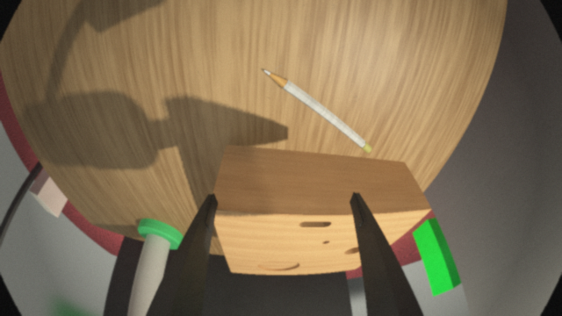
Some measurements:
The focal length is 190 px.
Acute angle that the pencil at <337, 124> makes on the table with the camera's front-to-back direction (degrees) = 51
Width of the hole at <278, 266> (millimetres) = 51
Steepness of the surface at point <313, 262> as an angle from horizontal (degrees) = 0
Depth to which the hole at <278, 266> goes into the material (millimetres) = 4
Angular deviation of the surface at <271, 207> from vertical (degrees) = 0
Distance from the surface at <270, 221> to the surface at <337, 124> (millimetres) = 89
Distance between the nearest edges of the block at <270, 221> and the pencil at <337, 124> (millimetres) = 10
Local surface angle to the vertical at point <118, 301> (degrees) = 0
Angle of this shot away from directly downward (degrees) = 42
